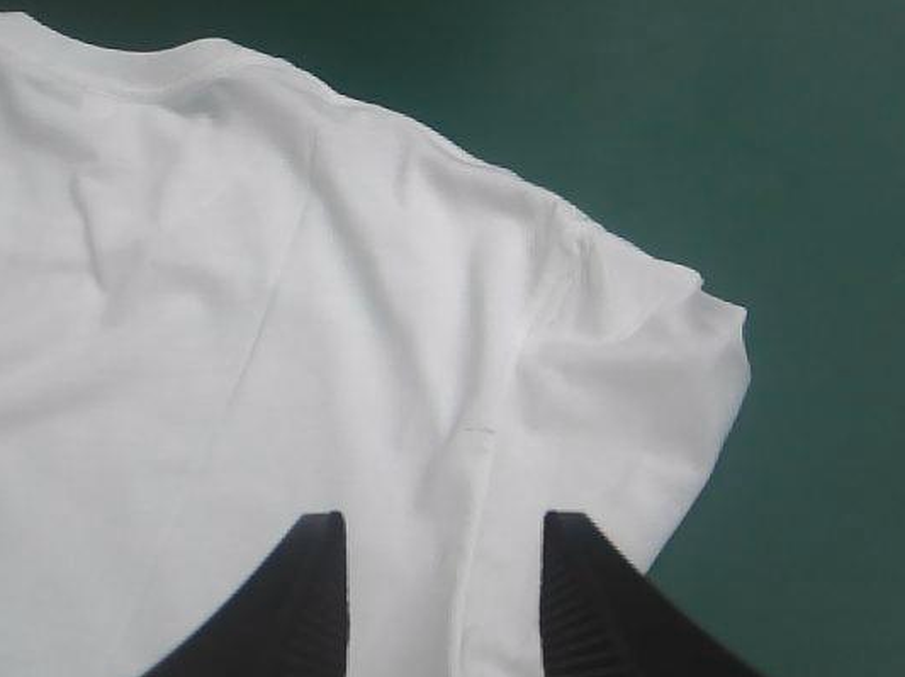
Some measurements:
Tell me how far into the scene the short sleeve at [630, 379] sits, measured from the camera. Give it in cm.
33.5
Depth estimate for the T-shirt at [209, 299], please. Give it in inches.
14.4
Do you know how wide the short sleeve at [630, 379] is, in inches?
3.4
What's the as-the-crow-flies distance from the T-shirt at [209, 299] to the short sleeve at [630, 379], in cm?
18.2
